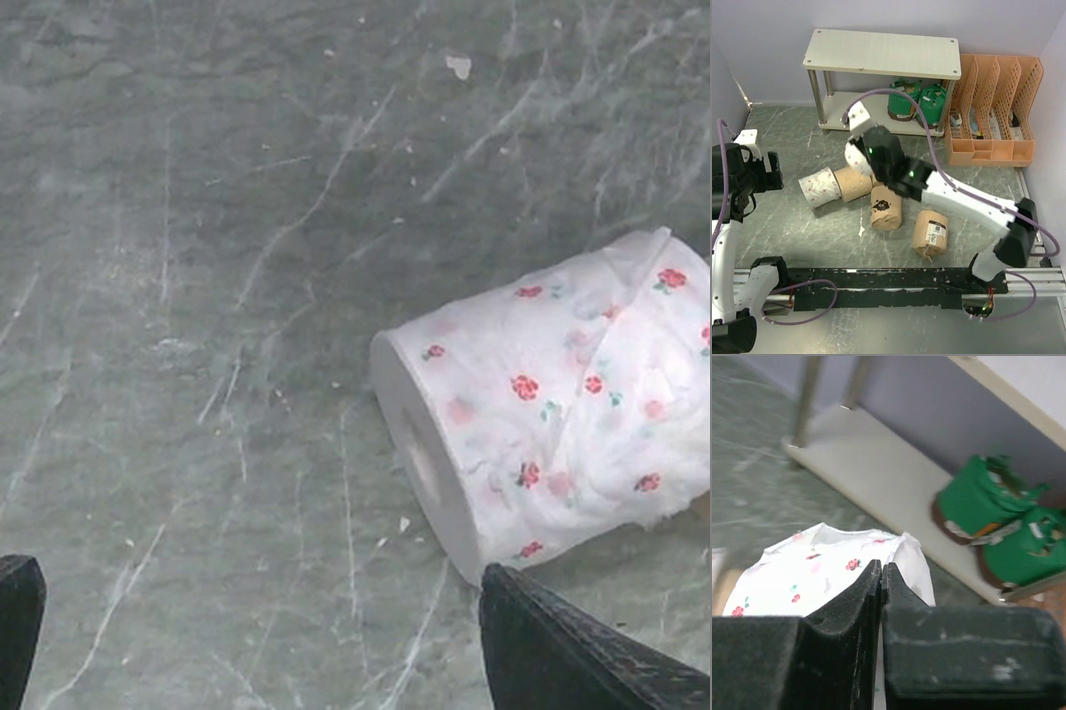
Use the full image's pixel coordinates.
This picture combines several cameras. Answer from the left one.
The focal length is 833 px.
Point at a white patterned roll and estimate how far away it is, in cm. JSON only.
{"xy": [571, 420], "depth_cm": 28.5}
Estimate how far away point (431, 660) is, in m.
0.382
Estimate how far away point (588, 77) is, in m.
0.399
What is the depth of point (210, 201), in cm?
39.0
